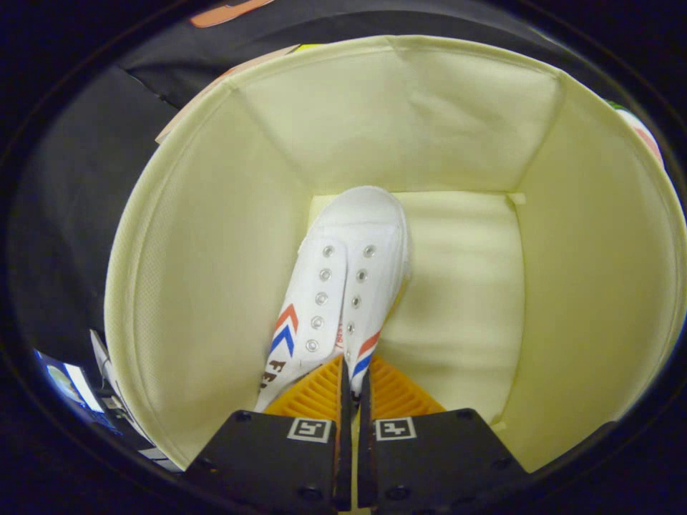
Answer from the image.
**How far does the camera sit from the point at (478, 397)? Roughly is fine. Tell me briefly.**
The camera sees the point at (478, 397) at a depth of 12 cm.

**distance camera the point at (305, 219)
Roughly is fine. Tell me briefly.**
In this image, the depth of the point at (305, 219) is roughly 21 cm.

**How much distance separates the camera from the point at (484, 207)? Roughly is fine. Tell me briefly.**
From where the picture was taken, the point at (484, 207) is about 18 cm away.

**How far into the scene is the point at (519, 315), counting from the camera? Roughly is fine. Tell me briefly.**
Relative to the camera, the point at (519, 315) sits at a depth of 14 cm.

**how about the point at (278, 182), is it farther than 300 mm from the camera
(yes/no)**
no

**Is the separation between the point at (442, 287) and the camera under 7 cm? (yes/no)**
no

